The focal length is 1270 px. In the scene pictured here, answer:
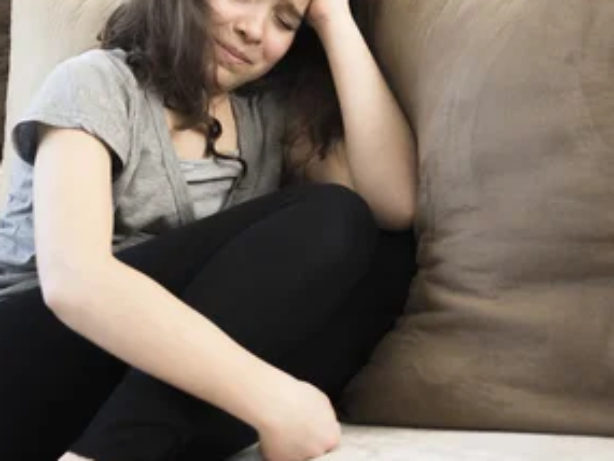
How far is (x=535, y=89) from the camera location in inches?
44.2

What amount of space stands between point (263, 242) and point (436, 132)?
203 millimetres

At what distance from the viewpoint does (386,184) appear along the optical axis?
1.30m

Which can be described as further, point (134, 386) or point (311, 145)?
point (311, 145)

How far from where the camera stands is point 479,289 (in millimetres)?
1165

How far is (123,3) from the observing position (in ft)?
4.96

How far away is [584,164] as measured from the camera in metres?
1.09

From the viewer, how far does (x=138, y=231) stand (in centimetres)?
131

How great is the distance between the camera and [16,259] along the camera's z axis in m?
1.30

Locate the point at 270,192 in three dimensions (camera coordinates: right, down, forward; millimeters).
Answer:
(-38, -39, 1310)

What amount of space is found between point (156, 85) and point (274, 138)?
167 millimetres

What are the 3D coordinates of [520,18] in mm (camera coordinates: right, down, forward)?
(193, -193, 1160)

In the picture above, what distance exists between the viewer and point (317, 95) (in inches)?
55.3

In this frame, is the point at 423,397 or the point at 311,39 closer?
the point at 423,397

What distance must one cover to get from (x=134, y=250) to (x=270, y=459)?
0.25 meters

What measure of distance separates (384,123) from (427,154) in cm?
9

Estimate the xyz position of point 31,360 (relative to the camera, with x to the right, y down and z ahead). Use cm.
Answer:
(-26, 12, 119)

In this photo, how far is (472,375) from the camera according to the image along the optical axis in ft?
3.78

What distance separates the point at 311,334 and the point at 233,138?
0.30 meters

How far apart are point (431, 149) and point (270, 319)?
24cm
